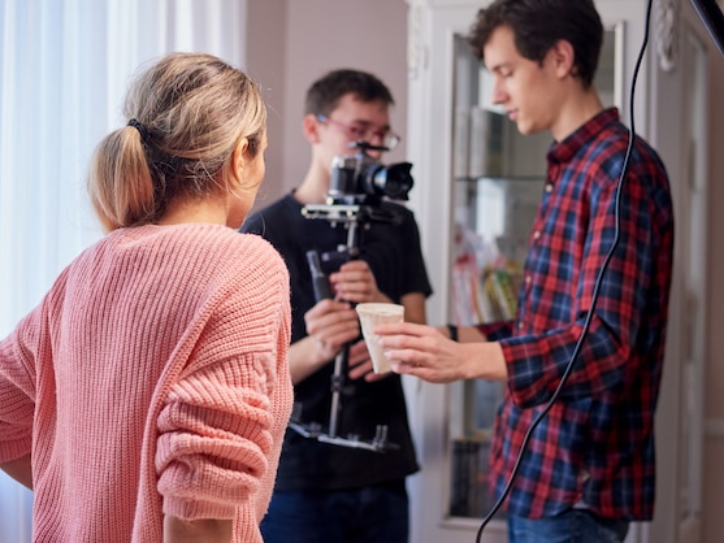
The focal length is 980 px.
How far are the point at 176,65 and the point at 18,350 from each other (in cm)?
41

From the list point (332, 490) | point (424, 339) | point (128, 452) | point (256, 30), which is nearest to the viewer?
point (128, 452)

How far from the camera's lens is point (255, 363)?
1.03 metres

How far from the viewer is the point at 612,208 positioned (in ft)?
5.50

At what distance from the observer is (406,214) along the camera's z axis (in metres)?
2.15

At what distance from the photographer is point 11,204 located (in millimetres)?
1755

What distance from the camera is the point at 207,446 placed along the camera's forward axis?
0.98 meters

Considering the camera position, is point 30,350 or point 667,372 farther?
point 667,372

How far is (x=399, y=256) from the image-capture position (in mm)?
2136

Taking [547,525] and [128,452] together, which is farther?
[547,525]

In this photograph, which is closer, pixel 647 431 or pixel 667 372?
pixel 647 431

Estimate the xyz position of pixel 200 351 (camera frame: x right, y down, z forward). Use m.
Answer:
(-0.17, 0.08, 1.02)

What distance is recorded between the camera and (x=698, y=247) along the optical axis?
105 inches

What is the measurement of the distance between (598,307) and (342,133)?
77 cm

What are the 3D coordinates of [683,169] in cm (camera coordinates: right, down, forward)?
(77, -24, 234)

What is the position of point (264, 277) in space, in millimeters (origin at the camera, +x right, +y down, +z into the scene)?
(-106, 6, 1070)

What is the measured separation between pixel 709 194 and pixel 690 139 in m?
0.36

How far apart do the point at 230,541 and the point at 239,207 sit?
0.40 meters

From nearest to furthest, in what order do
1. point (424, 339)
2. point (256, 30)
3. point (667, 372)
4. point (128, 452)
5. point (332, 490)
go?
point (128, 452) → point (424, 339) → point (332, 490) → point (667, 372) → point (256, 30)

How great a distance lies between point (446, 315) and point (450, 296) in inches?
1.8

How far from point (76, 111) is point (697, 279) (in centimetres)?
170

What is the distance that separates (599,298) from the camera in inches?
65.9

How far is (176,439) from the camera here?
985mm
